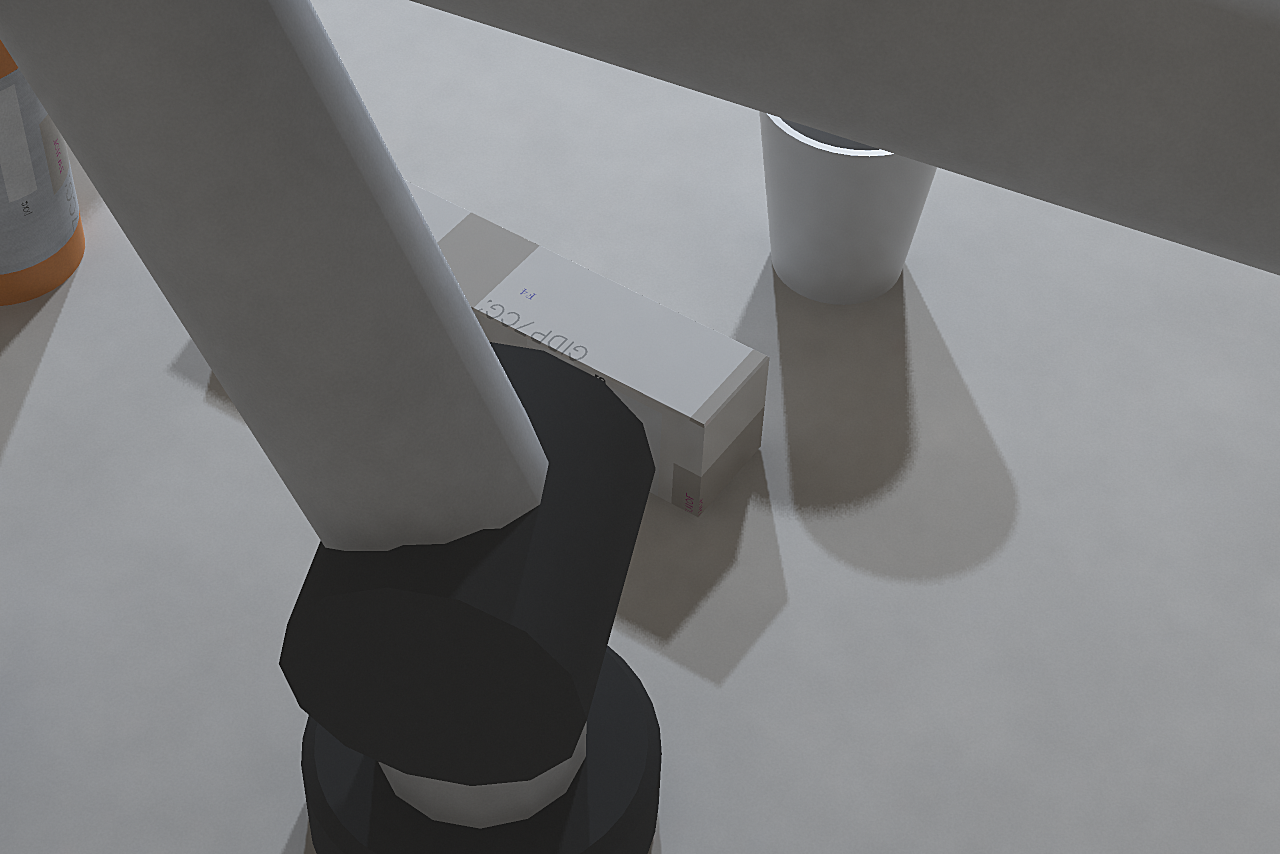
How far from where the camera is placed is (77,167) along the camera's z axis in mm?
858

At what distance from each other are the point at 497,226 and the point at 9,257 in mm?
173

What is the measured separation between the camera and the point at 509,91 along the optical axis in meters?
0.897

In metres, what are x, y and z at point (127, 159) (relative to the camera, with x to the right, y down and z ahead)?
(-0.105, -0.055, 0.466)

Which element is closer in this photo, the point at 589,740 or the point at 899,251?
the point at 589,740

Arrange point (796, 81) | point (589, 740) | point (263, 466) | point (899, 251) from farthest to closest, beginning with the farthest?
point (899, 251) → point (263, 466) → point (589, 740) → point (796, 81)

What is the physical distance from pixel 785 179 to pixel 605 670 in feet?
0.677

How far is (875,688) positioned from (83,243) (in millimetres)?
336

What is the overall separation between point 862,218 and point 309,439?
313mm

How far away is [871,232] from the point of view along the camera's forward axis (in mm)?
787

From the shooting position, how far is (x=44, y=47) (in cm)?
44.9

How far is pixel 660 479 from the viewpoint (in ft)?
2.446

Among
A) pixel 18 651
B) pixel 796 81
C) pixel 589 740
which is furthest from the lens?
pixel 18 651

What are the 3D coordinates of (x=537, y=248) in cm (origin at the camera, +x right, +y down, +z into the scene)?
(-3.5, -6.1, 76.9)

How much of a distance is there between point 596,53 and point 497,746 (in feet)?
0.673

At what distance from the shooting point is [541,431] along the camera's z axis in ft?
1.867

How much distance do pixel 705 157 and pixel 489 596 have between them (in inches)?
14.72

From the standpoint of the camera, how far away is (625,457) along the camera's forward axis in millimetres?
586

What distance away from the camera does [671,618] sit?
28.28 inches

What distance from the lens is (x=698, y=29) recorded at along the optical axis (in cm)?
41.5

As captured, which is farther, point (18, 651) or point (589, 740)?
point (18, 651)

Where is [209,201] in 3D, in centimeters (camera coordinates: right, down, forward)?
(-9.0, -4.7, 47.1)

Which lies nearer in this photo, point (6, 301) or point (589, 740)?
point (589, 740)
